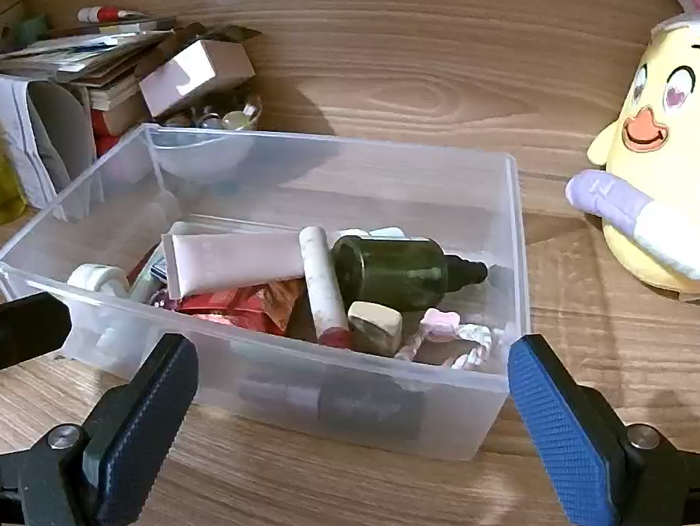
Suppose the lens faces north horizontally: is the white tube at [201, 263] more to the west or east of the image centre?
west

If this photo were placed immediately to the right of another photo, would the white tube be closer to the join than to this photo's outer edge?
yes

